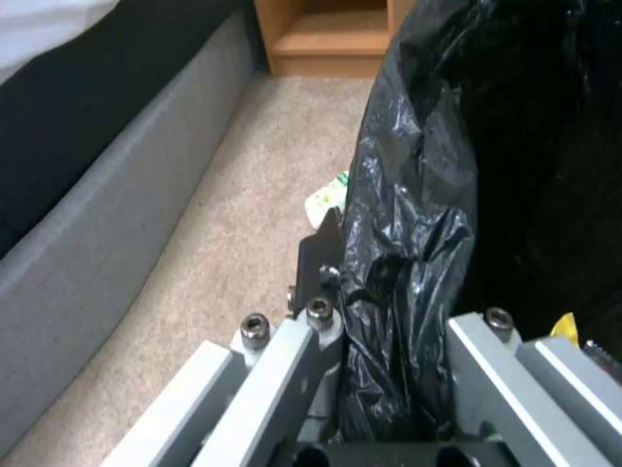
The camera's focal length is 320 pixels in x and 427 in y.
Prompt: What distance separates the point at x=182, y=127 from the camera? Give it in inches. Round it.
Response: ~27 inches.

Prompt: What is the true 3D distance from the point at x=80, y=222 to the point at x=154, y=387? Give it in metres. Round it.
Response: ~0.23 metres.

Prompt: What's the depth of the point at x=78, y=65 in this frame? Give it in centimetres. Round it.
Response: ~49 centimetres.

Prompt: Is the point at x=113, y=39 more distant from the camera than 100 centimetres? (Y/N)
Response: N.

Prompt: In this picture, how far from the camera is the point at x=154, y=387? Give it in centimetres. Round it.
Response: ~48 centimetres.

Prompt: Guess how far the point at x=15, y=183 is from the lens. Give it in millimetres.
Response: ~440 millimetres.

